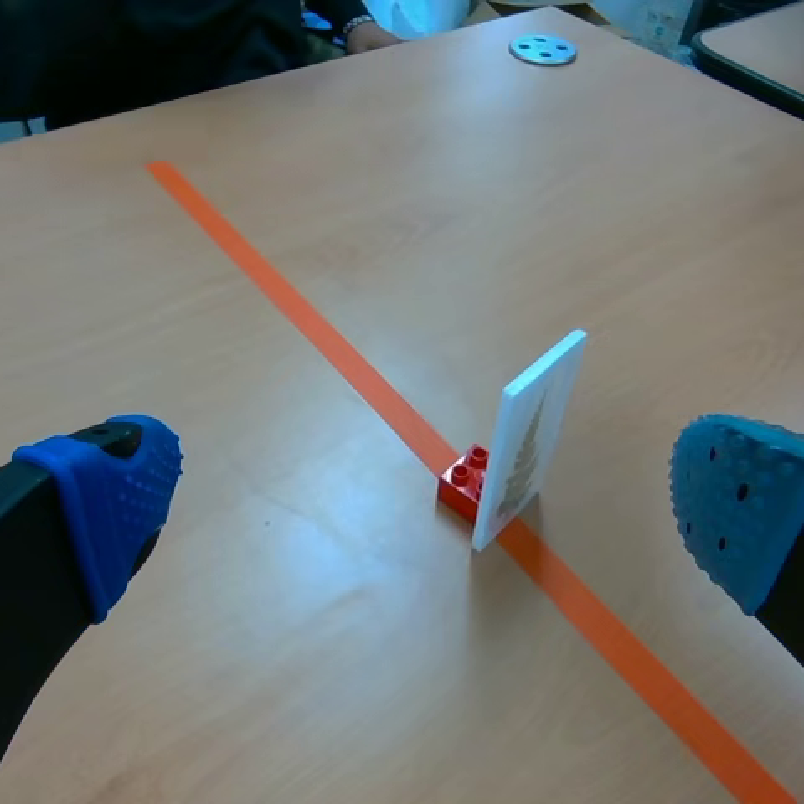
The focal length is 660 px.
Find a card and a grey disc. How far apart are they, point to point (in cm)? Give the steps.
Card: at (533, 401), depth ≈ 28.2 cm
Grey disc: at (538, 49), depth ≈ 73.1 cm
Difference across the image ≈ 42.1 cm
Depth difference = 73.1 - 28.2 = 44.9 cm
Straight-line distance = √(difference across the image² + depth difference²) = √(42.1² + 44.9²) = 61.6 cm
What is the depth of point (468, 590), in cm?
32.2
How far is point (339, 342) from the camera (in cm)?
42.5
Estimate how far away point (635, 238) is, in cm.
51.7
